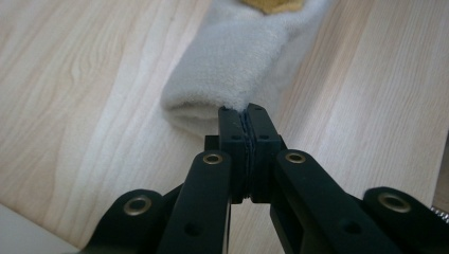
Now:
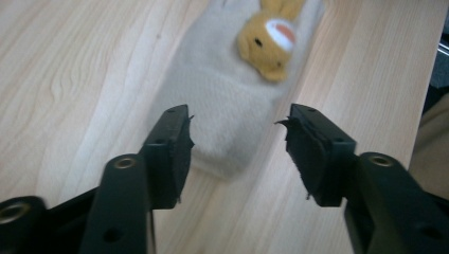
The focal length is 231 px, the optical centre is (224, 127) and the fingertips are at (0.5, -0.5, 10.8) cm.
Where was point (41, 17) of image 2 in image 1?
[63, 7]
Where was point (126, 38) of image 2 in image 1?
[141, 22]
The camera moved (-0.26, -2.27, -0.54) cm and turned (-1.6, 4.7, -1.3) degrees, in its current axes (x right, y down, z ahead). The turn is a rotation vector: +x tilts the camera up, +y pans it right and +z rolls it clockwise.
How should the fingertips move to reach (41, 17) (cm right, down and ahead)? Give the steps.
In image 1: (63, 7)
Lens distortion: small
Without the rotation = (63, 7) rotated by (1.6, -4.7, 1.3) degrees = (33, -14)
Shift in y = -14 - 17 = -31 px
Pixels from centre = -14 - 127 = -141 px
Depth = (focal length · move down - pixels from centre · move ahead) / shift = (231 · (-2.27) - (-141) · (-0.54)) / (-31) = (-524.37 - 76.14) / (-31) = -600.51 / (-31) = 19.4 cm
Right of the camera ≈ -15.6 cm
Down from the camera ≈ -9.3 cm
Offset = (right, down, depth) - fingertips = (-15.6, -9.3, 19.4) - (0.5, -0.5, 10.8) = (-16.1, -8.8, 8.6) cm
Between the fingers? no
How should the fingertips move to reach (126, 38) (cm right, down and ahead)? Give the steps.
In image 1: (141, 22)
Lens distortion: small
Without the rotation = (141, 22) rotated by (1.6, -4.7, 1.3) degrees = (120, 8)
Shift in y = 8 - 38 = -30 px
Pixels from centre = 8 - 127 = -119 px
Depth = (focal length · move down - pixels from centre · move ahead) / shift = (231 · (-2.27) - (-119) · (-0.54)) / (-30) = (-524.37 - 64.26) / (-30) = -588.63 / (-30) = 19.6 cm
Right of the camera = (x - centre x) · depth / focal length = (126 - 224) · 19.6 / 231 = -8.3 cm
Down from the camera = (y - centre y) · depth / focal length = (38 - 127) · 19.6 / 231 = -7.6 cm
Offset = (right, down, depth) - fingertips = (-8.3, -7.6, 19.6) - (0.5, -0.5, 10.8) = (-8.8, -7.1, 8.8) cm
Between the fingers? no
